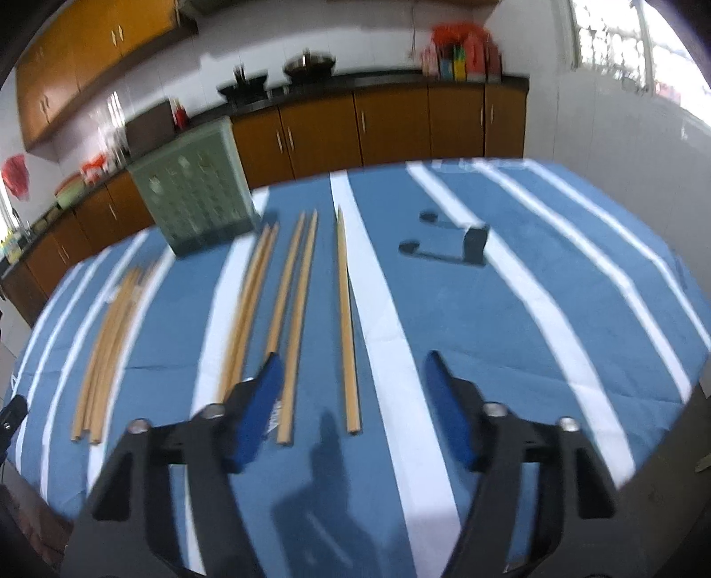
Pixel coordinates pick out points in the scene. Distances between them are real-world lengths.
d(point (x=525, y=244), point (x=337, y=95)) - 1283mm
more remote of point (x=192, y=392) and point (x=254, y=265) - point (x=254, y=265)
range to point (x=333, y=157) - 1322mm
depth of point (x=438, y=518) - 97mm
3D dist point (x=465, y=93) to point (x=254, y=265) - 1601mm
